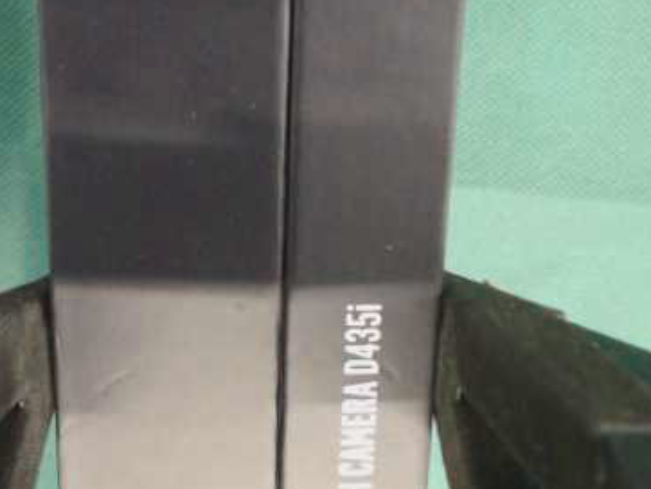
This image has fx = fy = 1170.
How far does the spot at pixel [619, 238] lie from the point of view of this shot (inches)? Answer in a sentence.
The camera is separated from the spot at pixel [619, 238] by 10.9 in.

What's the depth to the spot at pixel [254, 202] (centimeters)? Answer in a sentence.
The range from the camera to the spot at pixel [254, 202] is 13.1 cm.

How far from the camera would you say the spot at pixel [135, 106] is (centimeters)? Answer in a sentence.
Along the camera's viewing axis, the spot at pixel [135, 106] is 12.3 cm out.

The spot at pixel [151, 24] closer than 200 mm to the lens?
yes

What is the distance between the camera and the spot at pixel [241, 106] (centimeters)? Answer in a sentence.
The distance from the camera to the spot at pixel [241, 106] is 12.6 cm.

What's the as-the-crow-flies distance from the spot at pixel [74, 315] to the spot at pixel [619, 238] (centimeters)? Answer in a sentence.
Going straight from the spot at pixel [74, 315] to the spot at pixel [619, 238] covers 17.3 cm.

